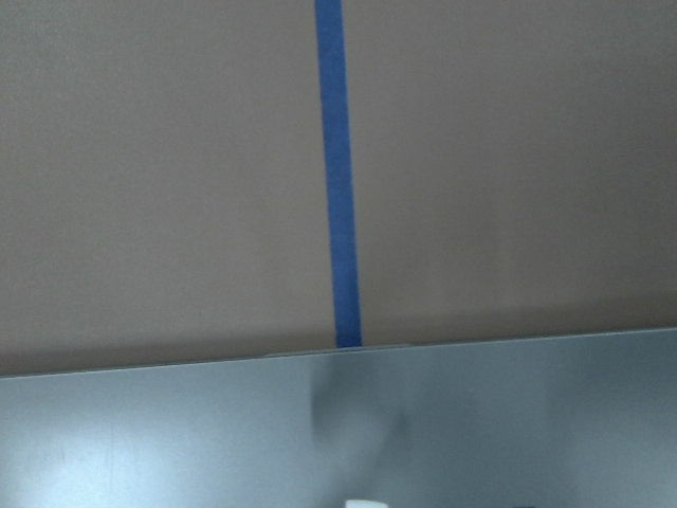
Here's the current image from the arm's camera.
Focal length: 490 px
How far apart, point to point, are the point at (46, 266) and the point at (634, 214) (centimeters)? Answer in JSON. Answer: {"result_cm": 23.7}
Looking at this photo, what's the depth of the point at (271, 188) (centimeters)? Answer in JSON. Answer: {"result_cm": 19.5}
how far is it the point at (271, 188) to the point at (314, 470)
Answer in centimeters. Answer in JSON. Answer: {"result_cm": 11.2}
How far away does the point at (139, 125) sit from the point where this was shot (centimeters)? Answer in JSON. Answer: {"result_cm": 19.5}
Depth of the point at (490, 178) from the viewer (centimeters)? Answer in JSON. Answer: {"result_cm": 19.3}
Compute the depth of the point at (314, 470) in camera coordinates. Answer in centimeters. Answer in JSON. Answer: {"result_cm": 19.3}
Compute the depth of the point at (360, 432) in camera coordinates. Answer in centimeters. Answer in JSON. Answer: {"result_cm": 19.2}
